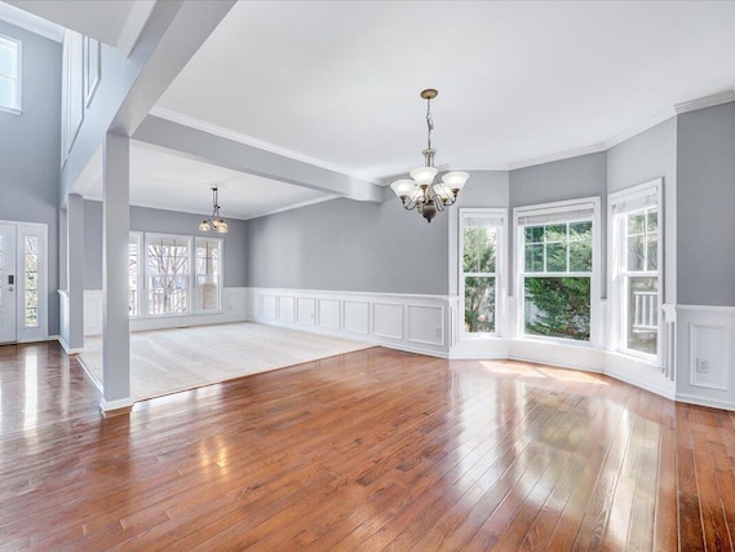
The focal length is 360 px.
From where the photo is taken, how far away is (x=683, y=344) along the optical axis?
3634mm

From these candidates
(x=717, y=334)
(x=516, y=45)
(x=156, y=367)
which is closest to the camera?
(x=516, y=45)

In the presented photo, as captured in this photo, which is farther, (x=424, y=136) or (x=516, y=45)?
(x=424, y=136)

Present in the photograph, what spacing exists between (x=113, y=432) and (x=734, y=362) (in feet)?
17.6

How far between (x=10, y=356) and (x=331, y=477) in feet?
19.0

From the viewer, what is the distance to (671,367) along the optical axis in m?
3.70

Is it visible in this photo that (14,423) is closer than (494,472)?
No

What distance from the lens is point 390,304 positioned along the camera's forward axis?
604cm

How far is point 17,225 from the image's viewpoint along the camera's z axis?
593 cm

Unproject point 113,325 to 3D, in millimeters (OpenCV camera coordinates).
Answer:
(-2255, 433, 3047)

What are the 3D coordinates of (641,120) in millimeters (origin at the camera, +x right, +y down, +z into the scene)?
(2888, -1642, 3910)

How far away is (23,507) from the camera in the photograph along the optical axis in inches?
70.5

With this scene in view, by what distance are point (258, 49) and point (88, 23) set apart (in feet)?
3.38

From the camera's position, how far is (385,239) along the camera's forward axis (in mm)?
6056

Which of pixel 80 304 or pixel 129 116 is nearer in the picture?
pixel 129 116

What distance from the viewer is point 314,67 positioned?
2756 millimetres

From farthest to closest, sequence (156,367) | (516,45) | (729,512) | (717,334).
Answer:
1. (156,367)
2. (717,334)
3. (516,45)
4. (729,512)

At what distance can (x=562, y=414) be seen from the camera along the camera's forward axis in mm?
3251

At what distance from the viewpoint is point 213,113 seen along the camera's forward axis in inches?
134

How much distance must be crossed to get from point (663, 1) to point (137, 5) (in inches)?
121

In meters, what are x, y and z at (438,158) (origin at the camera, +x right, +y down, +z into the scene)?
(0.98, -1.64, 5.02)

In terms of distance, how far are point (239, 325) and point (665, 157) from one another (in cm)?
810

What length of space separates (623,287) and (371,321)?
11.9ft
